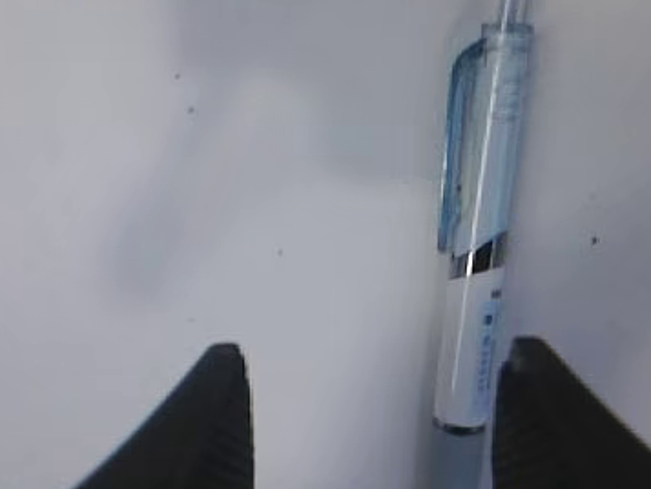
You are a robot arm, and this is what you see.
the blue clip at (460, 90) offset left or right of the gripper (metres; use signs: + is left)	-0.021
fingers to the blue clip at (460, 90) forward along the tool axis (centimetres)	7.7
